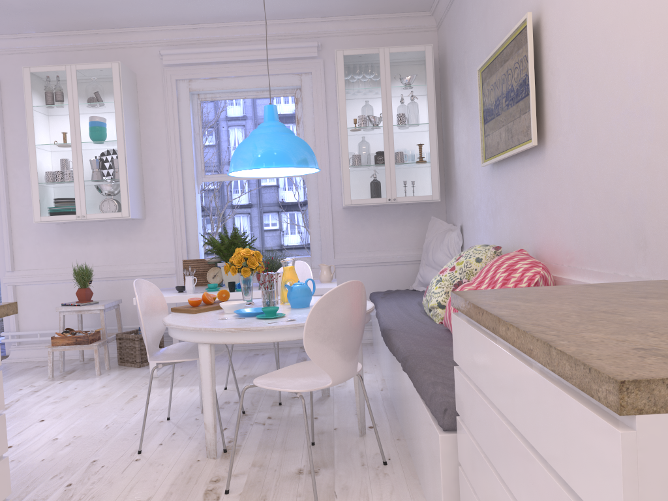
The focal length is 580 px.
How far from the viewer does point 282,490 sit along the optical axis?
92.6 inches

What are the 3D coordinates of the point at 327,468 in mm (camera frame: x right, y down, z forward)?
(-27, 960, 2546)

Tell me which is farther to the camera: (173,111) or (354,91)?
(173,111)

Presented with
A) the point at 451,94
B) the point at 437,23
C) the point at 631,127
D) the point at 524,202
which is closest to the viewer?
the point at 631,127

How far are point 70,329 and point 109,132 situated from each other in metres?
1.67

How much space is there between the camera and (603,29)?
2145 millimetres

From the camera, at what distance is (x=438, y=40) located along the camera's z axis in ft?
17.1

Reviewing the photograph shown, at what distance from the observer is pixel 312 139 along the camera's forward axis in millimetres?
5283

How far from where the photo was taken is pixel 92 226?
5275mm

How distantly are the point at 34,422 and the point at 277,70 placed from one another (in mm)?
3436

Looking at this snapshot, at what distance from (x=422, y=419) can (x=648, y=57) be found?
147 centimetres

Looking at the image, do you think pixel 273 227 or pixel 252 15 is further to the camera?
pixel 273 227

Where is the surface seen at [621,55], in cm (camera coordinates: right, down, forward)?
(101, -69, 203)

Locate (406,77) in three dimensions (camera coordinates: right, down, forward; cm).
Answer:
(61, -144, 484)

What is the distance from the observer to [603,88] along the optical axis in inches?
85.6

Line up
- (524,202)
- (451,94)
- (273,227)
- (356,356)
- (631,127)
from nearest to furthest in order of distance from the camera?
1. (631,127)
2. (356,356)
3. (524,202)
4. (451,94)
5. (273,227)

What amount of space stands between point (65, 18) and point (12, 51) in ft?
2.48

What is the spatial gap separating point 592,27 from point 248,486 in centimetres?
229

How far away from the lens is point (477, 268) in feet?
10.6

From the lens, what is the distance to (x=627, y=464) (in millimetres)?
730

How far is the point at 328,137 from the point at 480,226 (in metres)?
1.80

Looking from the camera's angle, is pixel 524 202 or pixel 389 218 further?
pixel 389 218

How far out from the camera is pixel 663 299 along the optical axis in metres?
1.37
